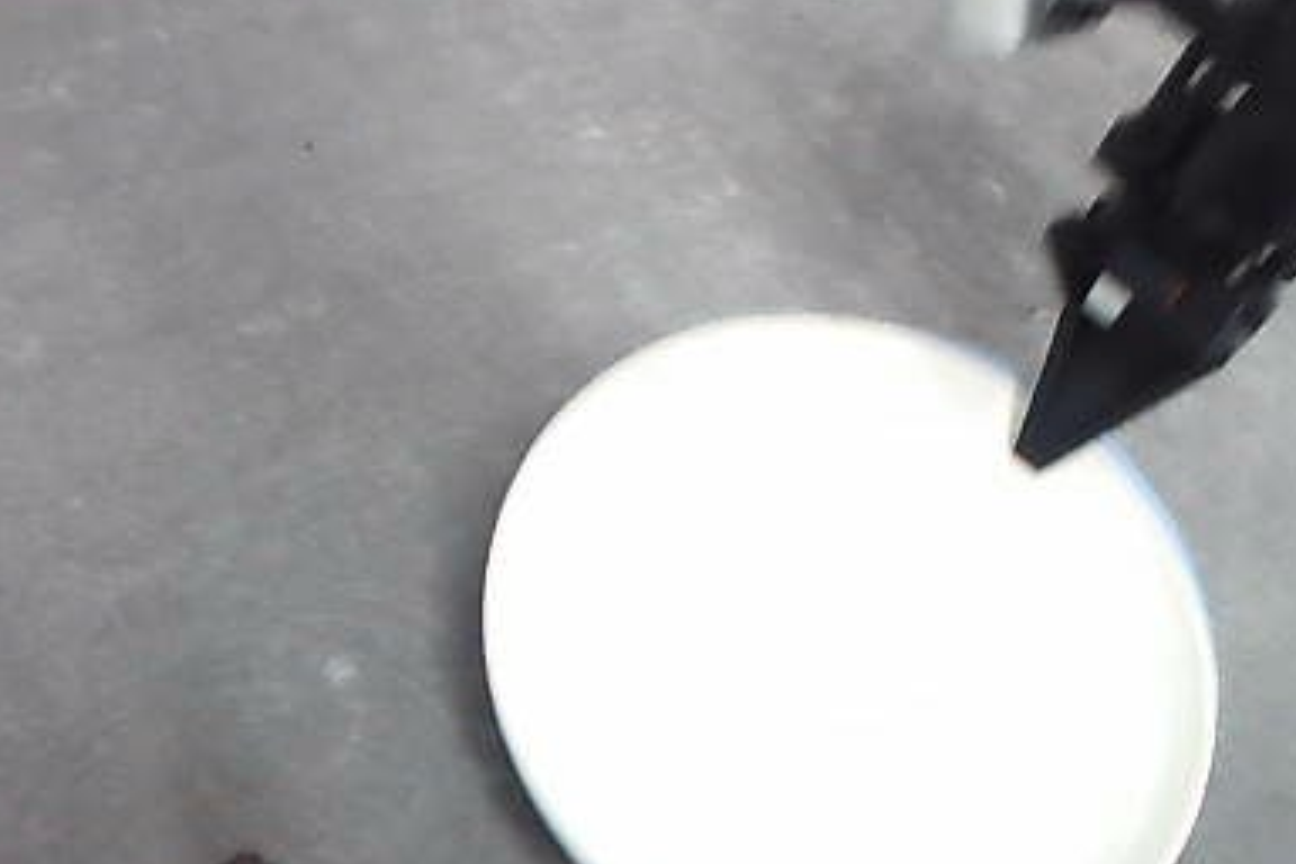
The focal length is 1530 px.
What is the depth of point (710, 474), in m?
0.474
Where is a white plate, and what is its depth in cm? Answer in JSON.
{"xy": [855, 686], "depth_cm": 45.4}
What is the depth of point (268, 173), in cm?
55.6
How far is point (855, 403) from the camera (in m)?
0.496
